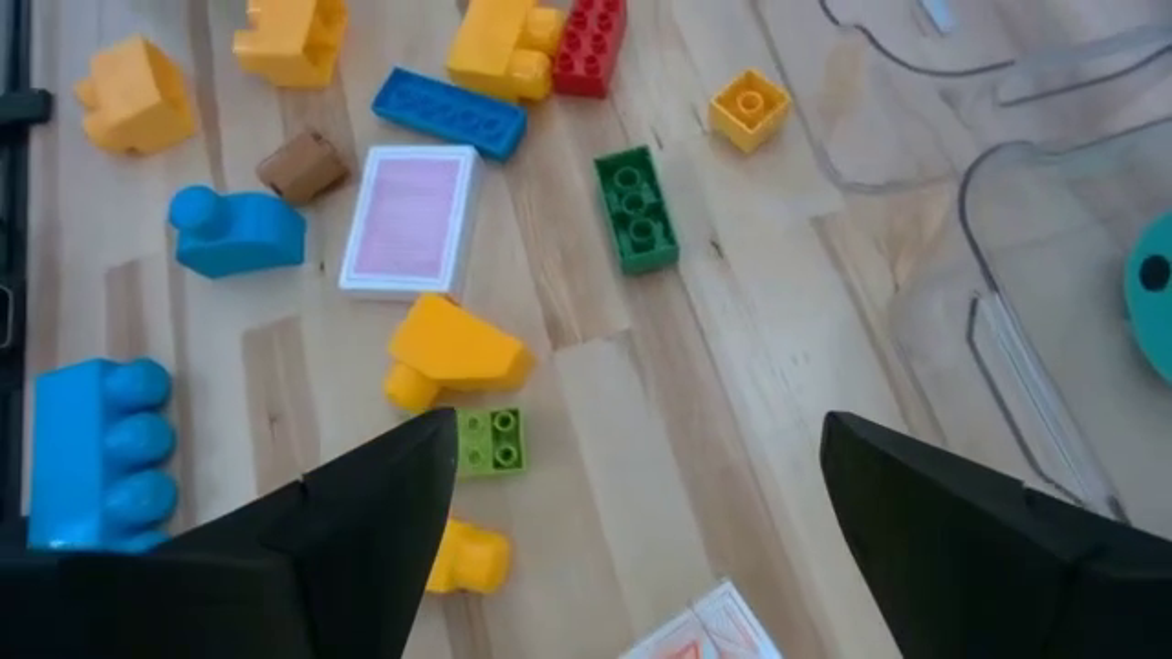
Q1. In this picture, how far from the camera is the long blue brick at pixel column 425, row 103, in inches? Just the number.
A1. 14.6

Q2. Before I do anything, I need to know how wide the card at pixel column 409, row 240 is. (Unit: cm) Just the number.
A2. 6.9

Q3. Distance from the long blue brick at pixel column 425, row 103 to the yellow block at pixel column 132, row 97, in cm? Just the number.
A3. 19.1

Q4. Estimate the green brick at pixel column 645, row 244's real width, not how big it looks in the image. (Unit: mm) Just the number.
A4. 30

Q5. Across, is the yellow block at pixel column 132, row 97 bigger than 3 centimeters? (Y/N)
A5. Y

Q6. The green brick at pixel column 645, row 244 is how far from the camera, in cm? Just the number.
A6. 31.2

